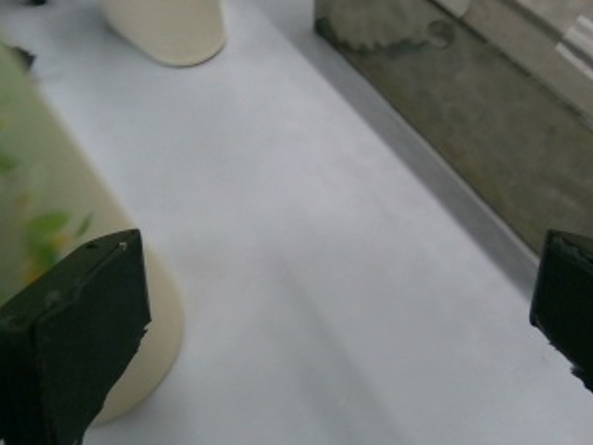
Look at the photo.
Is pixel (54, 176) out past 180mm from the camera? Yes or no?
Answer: No.
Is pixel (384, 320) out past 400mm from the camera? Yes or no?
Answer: No.
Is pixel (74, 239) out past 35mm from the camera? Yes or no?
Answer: Yes.
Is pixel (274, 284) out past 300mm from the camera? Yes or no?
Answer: No.
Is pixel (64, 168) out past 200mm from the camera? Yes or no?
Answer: No.
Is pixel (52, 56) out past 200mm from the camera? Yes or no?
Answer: Yes.
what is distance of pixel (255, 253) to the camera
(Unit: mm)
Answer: 211
